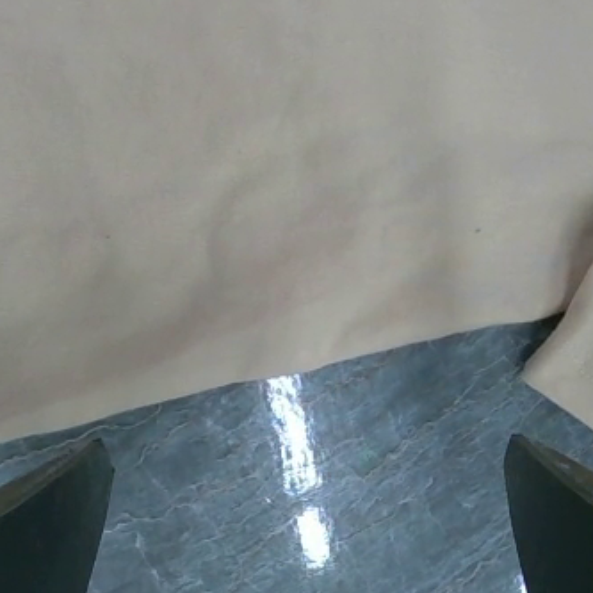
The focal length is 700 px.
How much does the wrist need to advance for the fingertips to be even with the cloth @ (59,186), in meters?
0.083m ahead.
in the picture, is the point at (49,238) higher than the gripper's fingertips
Yes.
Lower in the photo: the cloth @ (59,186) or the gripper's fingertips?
In the photo, the gripper's fingertips appear lower than the cloth @ (59,186).
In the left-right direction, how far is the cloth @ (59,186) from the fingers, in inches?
From here, 2.7in to the left.
